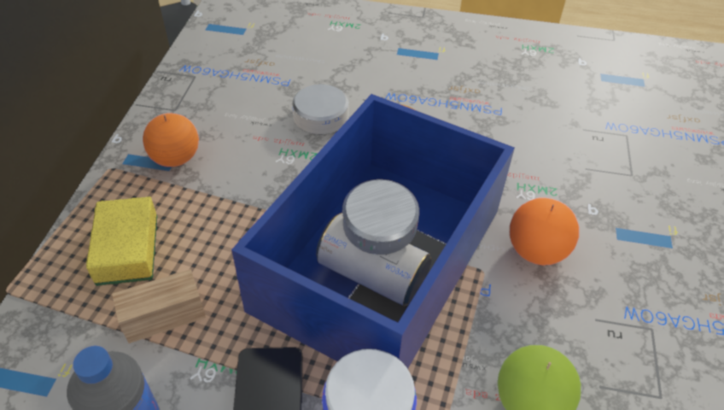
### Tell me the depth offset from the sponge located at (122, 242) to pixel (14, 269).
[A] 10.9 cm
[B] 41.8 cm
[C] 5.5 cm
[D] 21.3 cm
[D]

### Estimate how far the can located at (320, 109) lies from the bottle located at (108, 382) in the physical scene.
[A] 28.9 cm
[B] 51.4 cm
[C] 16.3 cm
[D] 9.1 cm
[B]

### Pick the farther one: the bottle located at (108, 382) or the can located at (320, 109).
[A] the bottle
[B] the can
[B]

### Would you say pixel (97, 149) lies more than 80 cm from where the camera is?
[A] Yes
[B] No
[A]

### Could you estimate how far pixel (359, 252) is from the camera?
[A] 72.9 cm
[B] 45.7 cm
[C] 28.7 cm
[A]

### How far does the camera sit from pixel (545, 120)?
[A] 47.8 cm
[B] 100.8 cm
[B]

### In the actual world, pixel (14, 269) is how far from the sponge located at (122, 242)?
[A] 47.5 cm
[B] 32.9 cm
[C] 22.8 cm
[B]

